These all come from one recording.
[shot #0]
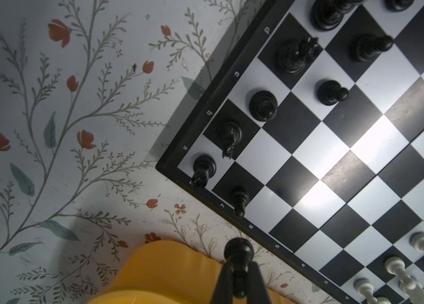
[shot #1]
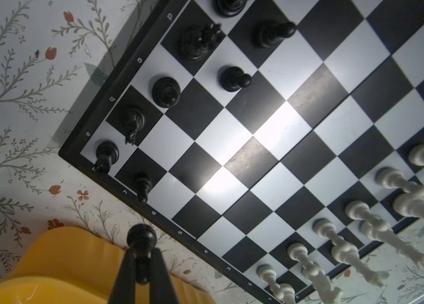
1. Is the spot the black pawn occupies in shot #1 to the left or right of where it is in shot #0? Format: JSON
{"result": "left"}
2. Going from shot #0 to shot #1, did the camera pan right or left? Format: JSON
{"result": "right"}
